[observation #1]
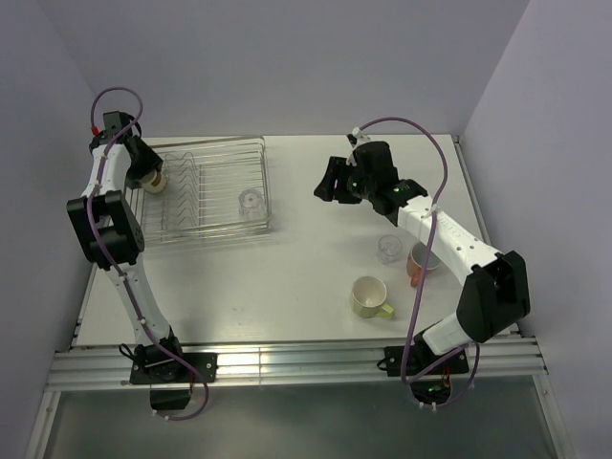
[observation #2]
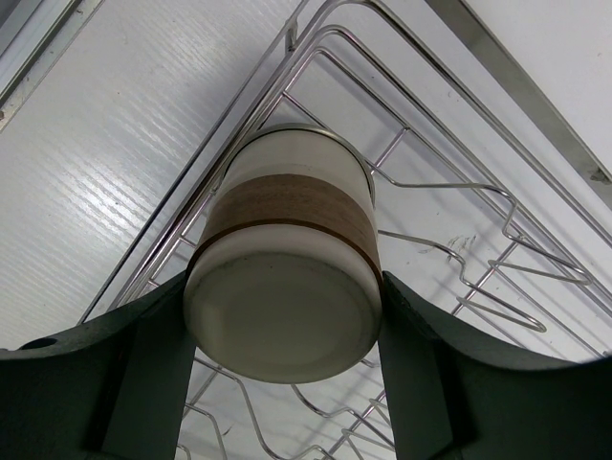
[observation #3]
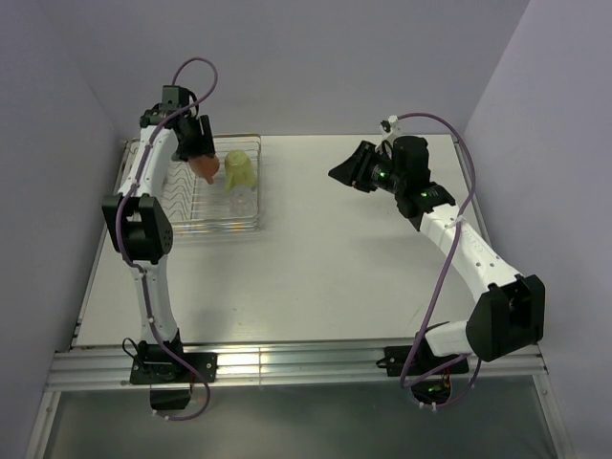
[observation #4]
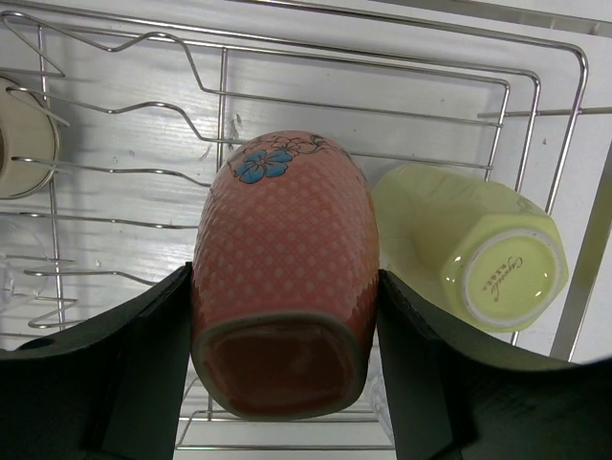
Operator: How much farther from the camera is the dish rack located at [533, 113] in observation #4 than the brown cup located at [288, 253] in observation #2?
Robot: 162 millimeters
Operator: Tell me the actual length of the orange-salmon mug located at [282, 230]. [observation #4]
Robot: approx. 112 millimeters
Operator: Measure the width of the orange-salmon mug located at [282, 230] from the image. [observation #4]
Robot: approx. 62 millimeters
